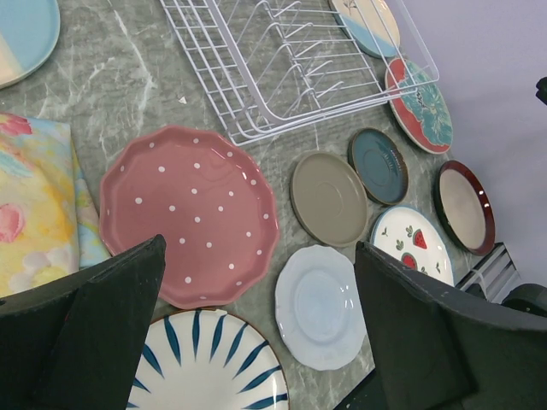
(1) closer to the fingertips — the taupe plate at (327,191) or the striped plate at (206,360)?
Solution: The striped plate.
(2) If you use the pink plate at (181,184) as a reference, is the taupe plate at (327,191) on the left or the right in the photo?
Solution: Right.
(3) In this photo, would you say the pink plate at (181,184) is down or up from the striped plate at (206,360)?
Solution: Up.
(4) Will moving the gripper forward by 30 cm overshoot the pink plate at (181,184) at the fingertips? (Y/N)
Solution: Y.
